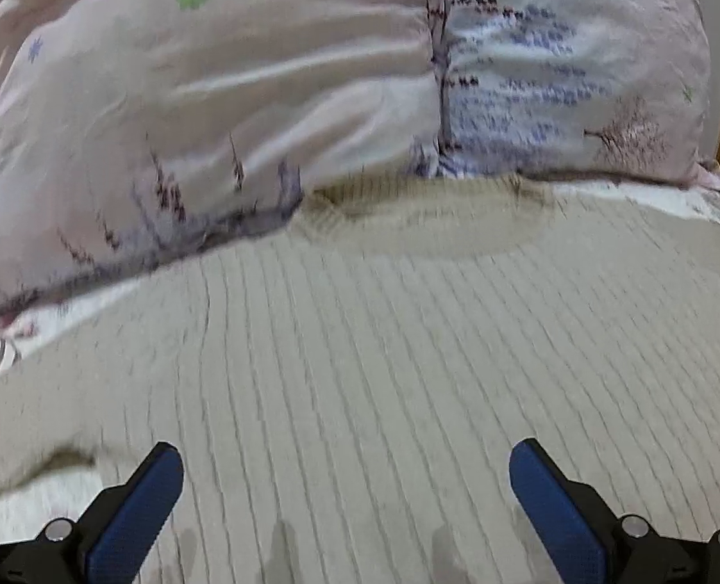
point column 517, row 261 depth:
26 centimeters
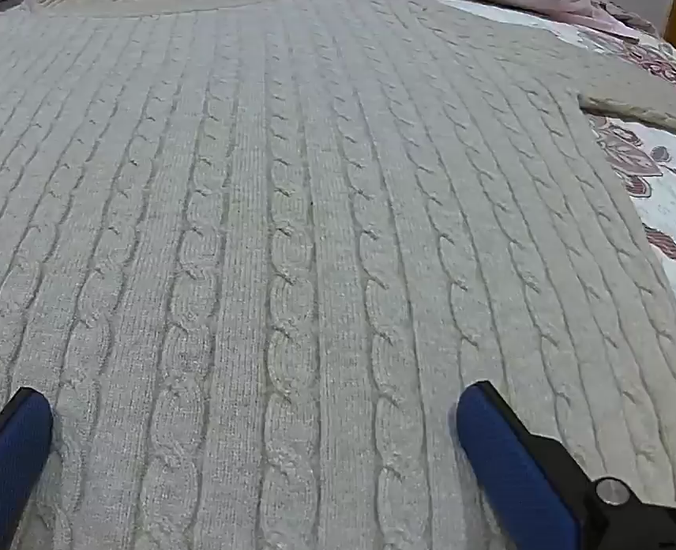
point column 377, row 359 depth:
14 centimeters
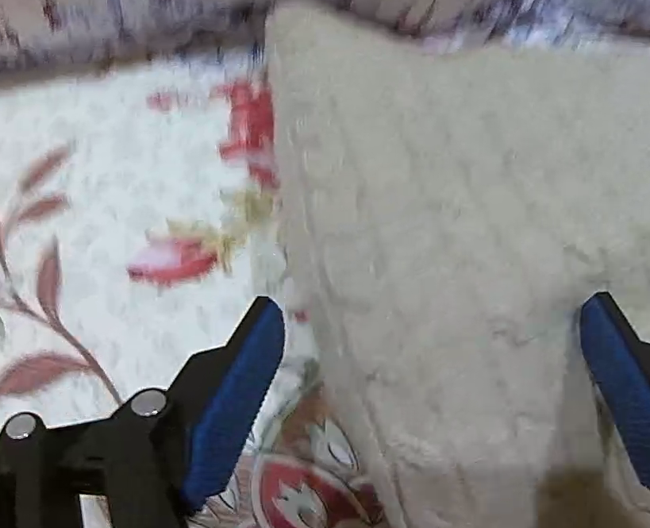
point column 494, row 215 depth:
12 centimeters
